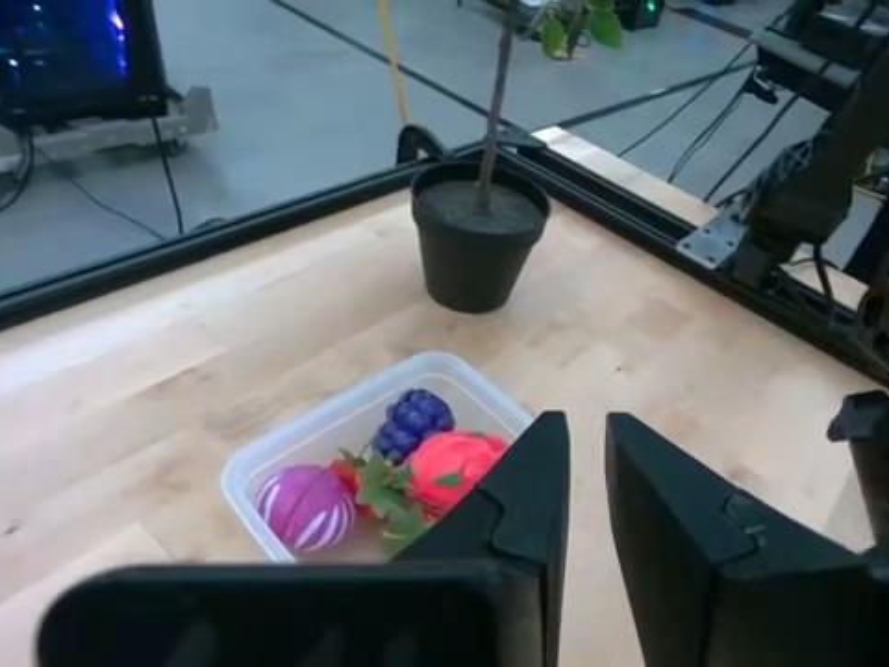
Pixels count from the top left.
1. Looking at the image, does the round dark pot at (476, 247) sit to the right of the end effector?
No
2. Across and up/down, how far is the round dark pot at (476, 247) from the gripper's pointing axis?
Left: 6.0 centimeters and down: 4.2 centimeters
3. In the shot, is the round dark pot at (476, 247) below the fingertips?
No
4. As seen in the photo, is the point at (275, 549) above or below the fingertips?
Below
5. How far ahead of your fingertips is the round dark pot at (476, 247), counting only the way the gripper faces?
38.9 centimeters
